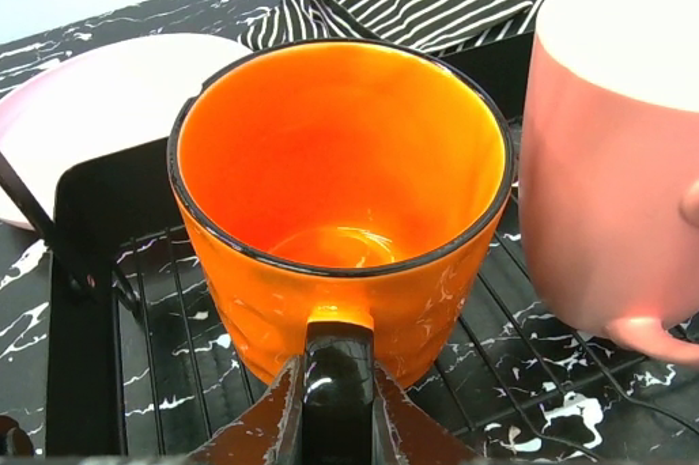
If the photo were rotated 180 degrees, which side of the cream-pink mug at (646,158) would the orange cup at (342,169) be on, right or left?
right
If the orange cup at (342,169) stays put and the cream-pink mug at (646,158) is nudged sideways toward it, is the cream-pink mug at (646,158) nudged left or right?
left
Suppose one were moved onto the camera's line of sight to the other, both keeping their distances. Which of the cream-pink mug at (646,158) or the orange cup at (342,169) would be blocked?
the orange cup
